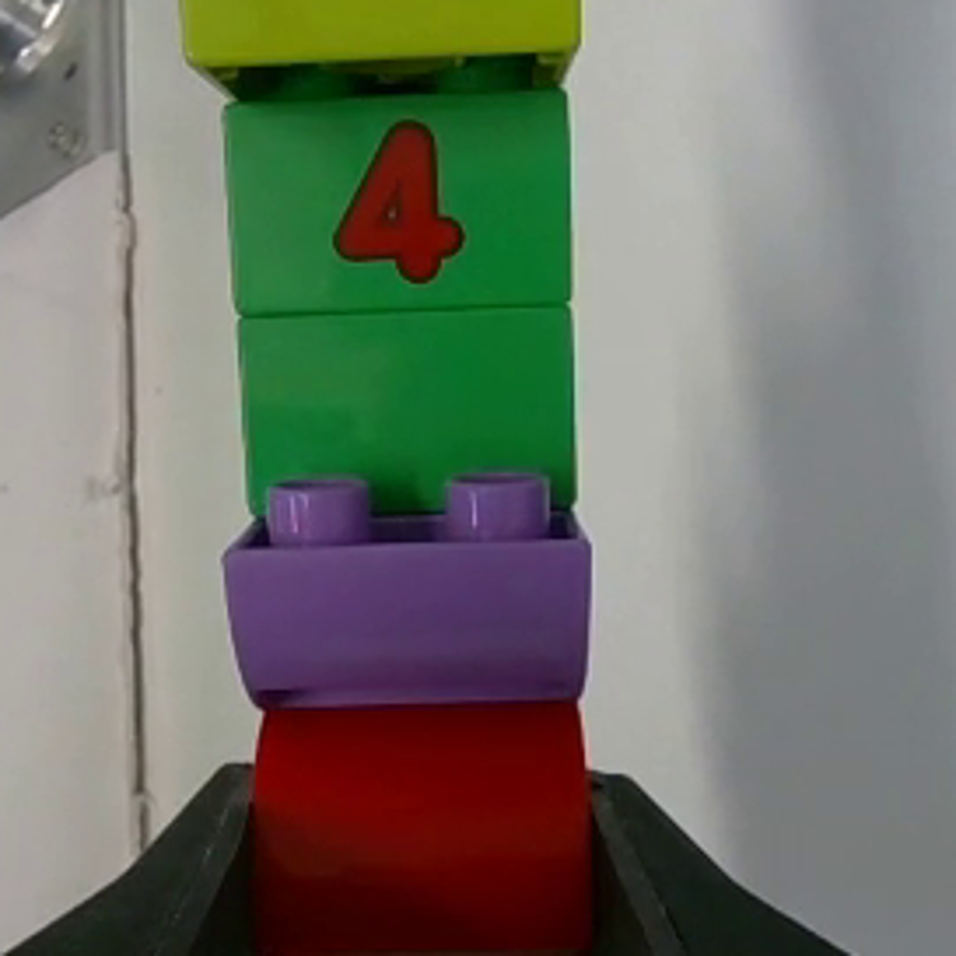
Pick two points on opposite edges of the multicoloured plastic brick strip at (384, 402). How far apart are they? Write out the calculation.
True span ≈ 3.0 cm
Edges: (245, 406), (571, 397)
Span in pixels = √((571 − 245)² + (406 − 397)²) = 326 px
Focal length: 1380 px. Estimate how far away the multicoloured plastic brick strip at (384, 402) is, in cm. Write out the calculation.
Distance = focal length × true span / span in pixels = 1380 × 3.0 / 326 = 12.7 cm
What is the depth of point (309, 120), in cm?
11.9
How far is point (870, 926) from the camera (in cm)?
28.1
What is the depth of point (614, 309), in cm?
34.7
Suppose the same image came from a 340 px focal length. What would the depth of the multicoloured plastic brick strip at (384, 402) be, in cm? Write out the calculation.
Distance = focal length × true span / span in pixels = 340 × 3.0 / 326 = 3.1 cm
